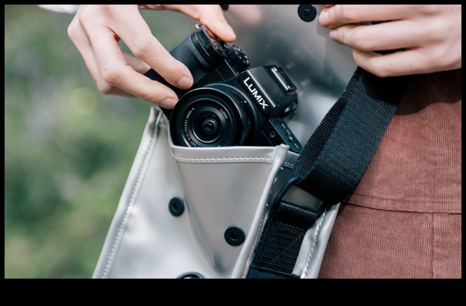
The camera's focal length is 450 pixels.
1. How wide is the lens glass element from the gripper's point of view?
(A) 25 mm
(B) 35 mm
(A)
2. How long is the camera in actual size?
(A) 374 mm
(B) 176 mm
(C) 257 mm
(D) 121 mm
(D)
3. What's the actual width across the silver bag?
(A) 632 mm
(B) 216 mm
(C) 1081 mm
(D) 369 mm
(B)
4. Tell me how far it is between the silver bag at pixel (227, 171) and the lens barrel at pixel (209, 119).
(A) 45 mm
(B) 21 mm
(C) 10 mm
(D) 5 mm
(A)
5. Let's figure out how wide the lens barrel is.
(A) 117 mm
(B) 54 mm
(B)
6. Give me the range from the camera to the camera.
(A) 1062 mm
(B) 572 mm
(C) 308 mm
(C)
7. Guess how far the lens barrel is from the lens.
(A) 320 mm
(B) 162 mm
(A)
